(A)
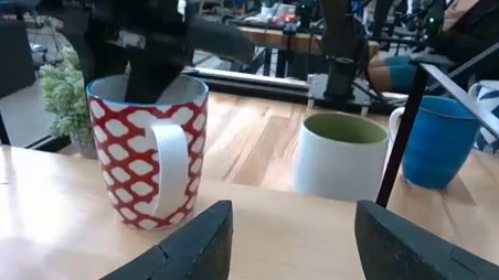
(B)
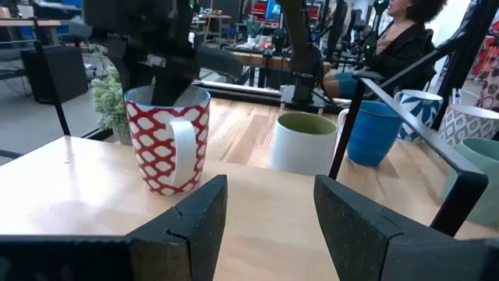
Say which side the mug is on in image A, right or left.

left

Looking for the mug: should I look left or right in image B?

left

